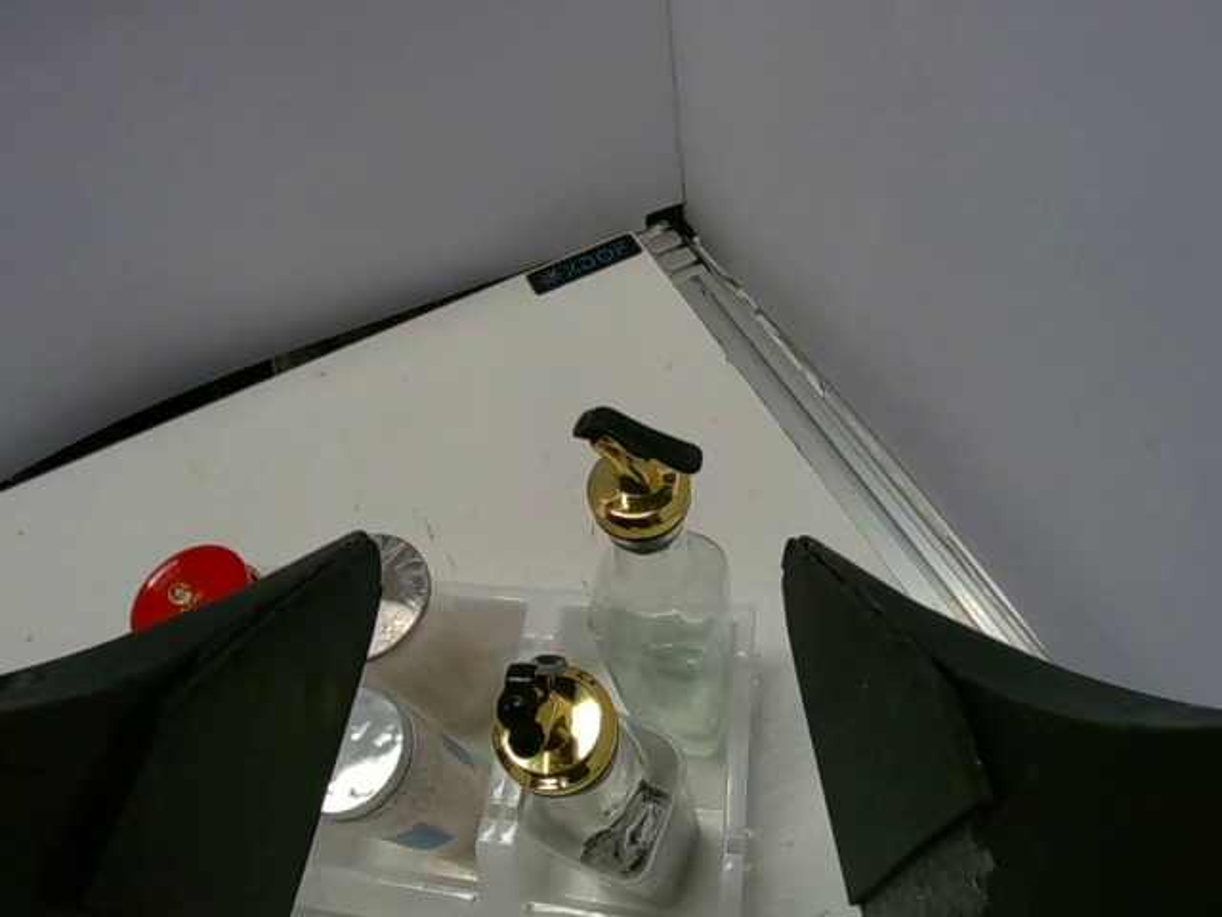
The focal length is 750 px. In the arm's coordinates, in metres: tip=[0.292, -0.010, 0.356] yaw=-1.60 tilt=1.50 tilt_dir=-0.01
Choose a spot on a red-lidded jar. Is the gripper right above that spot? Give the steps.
Red-lidded jar: pixel (201, 574)
Spot straight below the gripper: (669, 763)
Offset right in the image ≈ -0.260 m
Offset up in the image ≈ 0.115 m
Image right, in the arm's axes = (cos(yaw), sin(yaw)) = (cos(-1.60), sin(-1.60)) = (-0.029, -1.000)
Image up, in the arm's axes = (-sin(yaw), cos(yaw)) = (1.000, -0.029)
Move = offset right · image right + offset up · image up = -0.260 · (-0.029, -1.000) + 0.115 · (1.000, -0.029) = (0.123, 0.257) m
Target = tip + move = (0.292, -0.010) + (0.123, 0.257) = (0.415, 0.247) m
Distance to move = √(0.123² + 0.257²) = 0.285 m
Lined up (within 0.02 m)? 0.285 ≥ 0.02, so no
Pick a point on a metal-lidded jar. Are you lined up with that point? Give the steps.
Metal-lidded jar: pixel (405, 788)
Spot straight below the gripper: (669, 763)
Offset right in the image ≈ -0.123 m
Offset up in the image ≈ 0.002 m
Image right, in the arm's axes = (cos(yaw), sin(yaw)) = (cos(-1.60), sin(-1.60)) = (-0.029, -1.000)
Image up, in the arm's axes = (-sin(yaw), cos(yaw)) = (1.000, -0.029)
Move = offset right · image right + offset up · image up = -0.123 · (-0.029, -1.000) + 0.002 · (1.000, -0.029) = (0.006, 0.123) m
Target = tip + move = (0.292, -0.010) + (0.006, 0.123) = (0.298, 0.113) m
Distance to move = √(0.006² + 0.123²) = 0.123 m
Lined up (within 0.02 m)? 0.123 ≥ 0.02, so no
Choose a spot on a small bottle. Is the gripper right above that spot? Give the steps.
Small bottle: pixel (659, 597)
Spot straight below the gripper: (669, 763)
Offset right in the image ≈ 0.001 m
Offset up in the image ≈ 0.053 m
Image right, in the arm's axes = (cos(yaw), sin(yaw)) = (cos(-1.60), sin(-1.60)) = (-0.029, -1.000)
Image up, in the arm's axes = (-sin(yaw), cos(yaw)) = (1.000, -0.029)
Move = offset right · image right + offset up · image up = 0.001 · (-0.029, -1.000) + 0.053 · (1.000, -0.029) = (0.053, -0.003) m
Target = tip + move = (0.292, -0.010) + (0.053, -0.003) = (0.345, -0.013) m
Distance to move = √(0.053² + (-0.003)²) = 0.053 m
Lined up (within 0.02 m)? 0.053 ≥ 0.02, so no
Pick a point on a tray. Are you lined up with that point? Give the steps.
Tray: pixel (367, 877)
Spot straight below the gripper: (669, 763)
Offset right in the image ≈ -0.182 m
Offset up in the image ≈ -0.022 m
Image right, in the arm's axes = (cos(yaw), sin(yaw)) = (cos(-1.60), sin(-1.60)) = (-0.029, -1.000)
Image up, in the arm's axes = (-sin(yaw), cos(yaw)) = (1.000, -0.029)
Move = offset right · image right + offset up · image up = -0.182 · (-0.029, -1.000) + (-0.022) · (1.000, -0.029) = (-0.017, 0.183) m
Target = tip + move = (0.292, -0.010) + (-0.017, 0.183) = (0.275, 0.173) m
Distance to move = √((-0.017)² + 0.183²) = 0.184 m
Lined up (within 0.02 m)? 0.184 ≥ 0.02, so no
